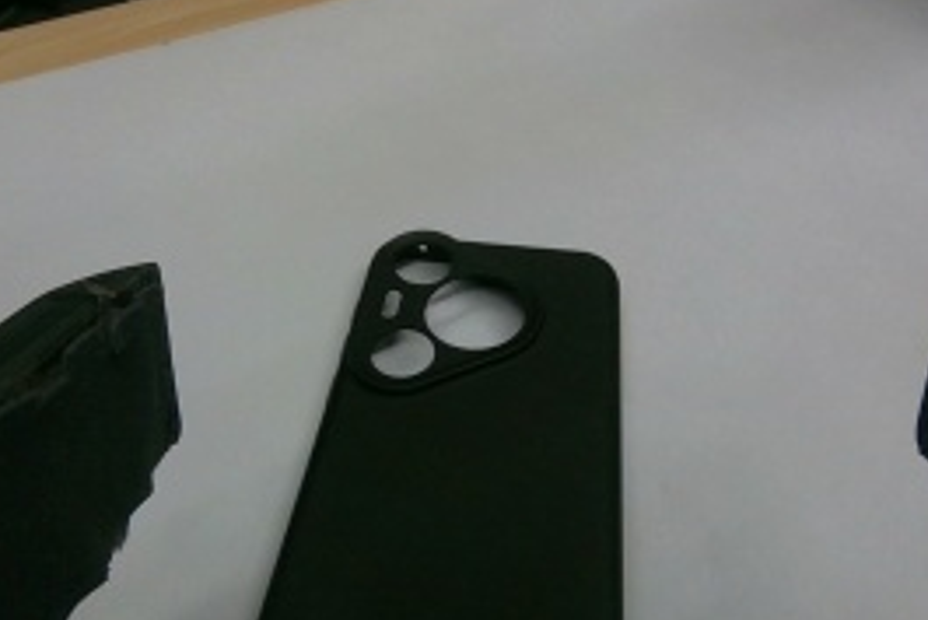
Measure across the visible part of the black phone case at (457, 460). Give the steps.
Physical size ≈ 7.6 cm
Opposite edges: (309, 460), (618, 460)
Apparent size = 618 - 309 = 309 px
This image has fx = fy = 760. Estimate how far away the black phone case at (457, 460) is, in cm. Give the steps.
Depth = focal length × physical size / apparent size = 760 × 7.6 / 309 = 18.7 cm
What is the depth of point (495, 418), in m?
0.196
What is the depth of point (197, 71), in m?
0.336
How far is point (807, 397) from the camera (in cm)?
21.5
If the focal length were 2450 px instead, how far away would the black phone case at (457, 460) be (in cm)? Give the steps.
Depth = focal length × physical size / apparent size = 2450 × 7.6 / 309 = 60.3 cm
